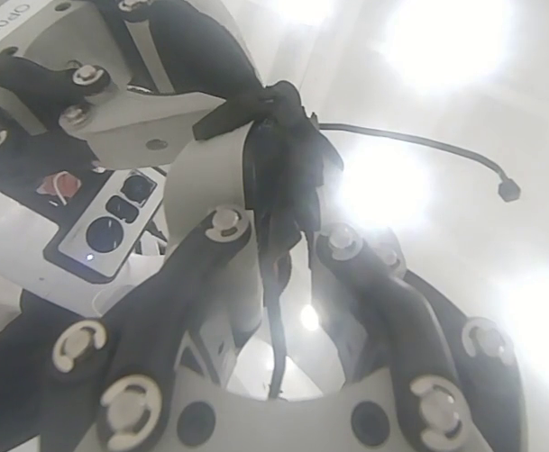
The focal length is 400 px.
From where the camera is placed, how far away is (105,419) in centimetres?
7.1

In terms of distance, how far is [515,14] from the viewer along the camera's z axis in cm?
311.2

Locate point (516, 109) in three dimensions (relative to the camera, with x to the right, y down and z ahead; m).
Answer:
(2.097, -1.021, 3.222)

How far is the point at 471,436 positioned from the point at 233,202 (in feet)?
0.229

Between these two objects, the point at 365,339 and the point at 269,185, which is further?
the point at 269,185

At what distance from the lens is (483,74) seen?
3370mm

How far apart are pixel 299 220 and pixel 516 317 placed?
13.065 ft

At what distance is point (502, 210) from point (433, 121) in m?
1.025

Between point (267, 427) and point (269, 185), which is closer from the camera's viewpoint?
point (267, 427)

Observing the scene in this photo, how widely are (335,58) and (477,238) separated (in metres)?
2.514

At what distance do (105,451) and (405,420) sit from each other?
0.149 ft

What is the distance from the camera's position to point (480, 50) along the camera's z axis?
3361 mm

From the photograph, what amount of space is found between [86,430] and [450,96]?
13.573 ft

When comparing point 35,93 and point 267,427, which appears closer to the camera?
point 267,427

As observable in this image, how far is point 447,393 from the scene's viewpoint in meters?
0.071

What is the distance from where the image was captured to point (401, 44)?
3.897 metres

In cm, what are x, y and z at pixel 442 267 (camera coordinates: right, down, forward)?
(157.2, 33.1, 384.0)

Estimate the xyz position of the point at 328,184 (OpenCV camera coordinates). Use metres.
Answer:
(0.015, -0.013, 0.109)

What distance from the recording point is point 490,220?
3.497 metres

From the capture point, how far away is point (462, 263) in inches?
146.04

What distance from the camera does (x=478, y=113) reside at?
345.0cm
